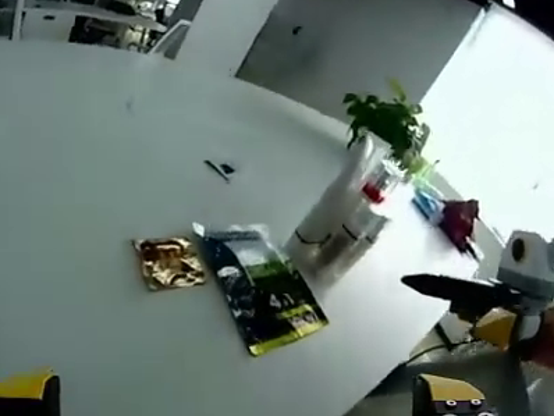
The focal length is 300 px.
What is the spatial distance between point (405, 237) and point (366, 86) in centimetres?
234.9

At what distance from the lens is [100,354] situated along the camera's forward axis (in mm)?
167

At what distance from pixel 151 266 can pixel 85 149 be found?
0.214 m

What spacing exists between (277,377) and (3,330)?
23.7 centimetres

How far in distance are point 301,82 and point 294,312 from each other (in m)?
3.207

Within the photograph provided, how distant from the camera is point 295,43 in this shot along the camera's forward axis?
312.0cm

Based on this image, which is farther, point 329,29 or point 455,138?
point 329,29

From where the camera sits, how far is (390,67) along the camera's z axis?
2459 mm

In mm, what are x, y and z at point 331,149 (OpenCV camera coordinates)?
(192, -204, 998)

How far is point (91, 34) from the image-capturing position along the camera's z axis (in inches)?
105.11

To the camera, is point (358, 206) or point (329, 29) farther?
point (329, 29)

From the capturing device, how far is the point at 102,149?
355mm

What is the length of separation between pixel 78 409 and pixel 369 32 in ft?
10.877

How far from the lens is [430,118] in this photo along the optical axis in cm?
225.3

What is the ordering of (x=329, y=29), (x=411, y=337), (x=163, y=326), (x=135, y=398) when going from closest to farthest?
1. (x=135, y=398)
2. (x=163, y=326)
3. (x=411, y=337)
4. (x=329, y=29)

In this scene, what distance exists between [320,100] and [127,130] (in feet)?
9.340

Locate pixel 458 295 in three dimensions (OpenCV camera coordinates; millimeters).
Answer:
(215, 91, 284)

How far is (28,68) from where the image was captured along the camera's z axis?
1.464 ft

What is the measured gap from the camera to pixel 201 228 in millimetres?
330

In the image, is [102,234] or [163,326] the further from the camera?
[102,234]

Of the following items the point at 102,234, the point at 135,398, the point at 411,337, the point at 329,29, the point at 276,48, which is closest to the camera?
the point at 135,398

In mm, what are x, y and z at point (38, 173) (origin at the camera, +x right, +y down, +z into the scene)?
(-272, -52, 259)

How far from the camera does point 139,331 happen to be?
0.200 meters
